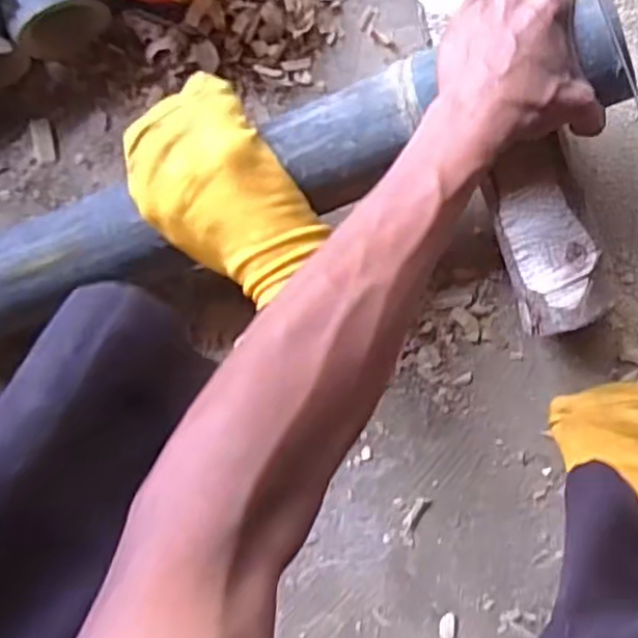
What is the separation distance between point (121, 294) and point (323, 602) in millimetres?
393

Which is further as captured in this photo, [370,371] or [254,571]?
[370,371]

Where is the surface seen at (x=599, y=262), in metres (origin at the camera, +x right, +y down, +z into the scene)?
(0.192, -0.038, 0.426)

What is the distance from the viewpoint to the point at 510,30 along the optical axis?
0.342 m

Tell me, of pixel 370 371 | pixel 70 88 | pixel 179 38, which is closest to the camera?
pixel 370 371

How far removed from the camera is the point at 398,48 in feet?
1.660

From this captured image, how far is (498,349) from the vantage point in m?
0.522

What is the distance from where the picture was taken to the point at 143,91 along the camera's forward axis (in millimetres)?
576

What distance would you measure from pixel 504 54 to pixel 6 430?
280 millimetres

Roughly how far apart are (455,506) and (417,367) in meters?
0.118

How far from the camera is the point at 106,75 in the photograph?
23.19 inches

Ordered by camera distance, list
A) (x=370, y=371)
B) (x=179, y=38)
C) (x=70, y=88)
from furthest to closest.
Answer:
(x=70, y=88) → (x=179, y=38) → (x=370, y=371)

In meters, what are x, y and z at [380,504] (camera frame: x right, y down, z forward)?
(0.059, 0.149, 0.580)

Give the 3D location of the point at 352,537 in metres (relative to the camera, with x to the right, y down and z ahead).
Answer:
(0.037, 0.177, 0.592)

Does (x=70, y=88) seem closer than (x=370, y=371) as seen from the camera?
No

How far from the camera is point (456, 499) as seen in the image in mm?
555

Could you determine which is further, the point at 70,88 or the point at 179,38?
the point at 70,88

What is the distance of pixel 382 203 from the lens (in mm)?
318

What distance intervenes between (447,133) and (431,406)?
27.3 centimetres

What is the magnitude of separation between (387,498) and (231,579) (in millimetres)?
354

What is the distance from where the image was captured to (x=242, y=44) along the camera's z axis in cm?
52.7

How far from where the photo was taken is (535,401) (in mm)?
520

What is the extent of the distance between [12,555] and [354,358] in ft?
0.436
